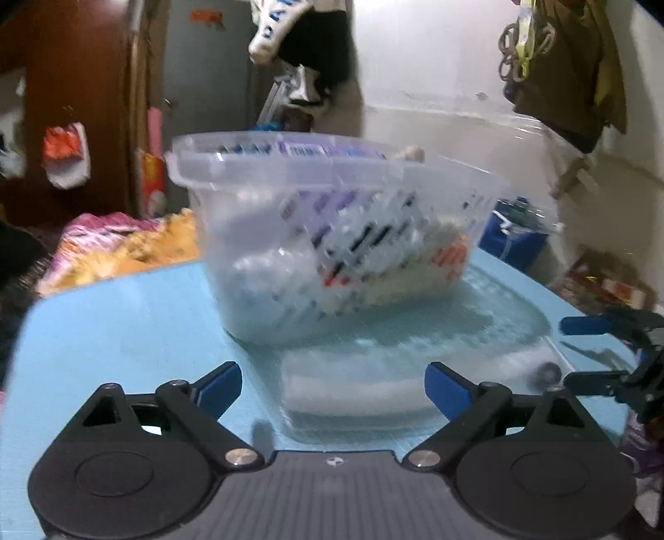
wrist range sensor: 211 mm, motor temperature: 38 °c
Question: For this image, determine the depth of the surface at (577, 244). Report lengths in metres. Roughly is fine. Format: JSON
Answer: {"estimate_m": 0.59}

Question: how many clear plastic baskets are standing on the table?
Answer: there is one clear plastic basket on the table.

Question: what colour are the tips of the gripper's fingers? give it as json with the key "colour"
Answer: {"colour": "blue"}

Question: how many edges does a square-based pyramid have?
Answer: a square-based pyramid has eight edges.

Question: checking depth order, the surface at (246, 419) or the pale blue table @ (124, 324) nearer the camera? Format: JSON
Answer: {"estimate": "surface at (246, 419)"}

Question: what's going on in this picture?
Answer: a robot gripper with dark fingers is facing a pale blue table that has a clear plastic basket full of stuff and a clear plastic packet on it, with clothes hanging on the wall behind.

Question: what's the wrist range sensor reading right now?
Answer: the wrist range sensor reads 211 mm.

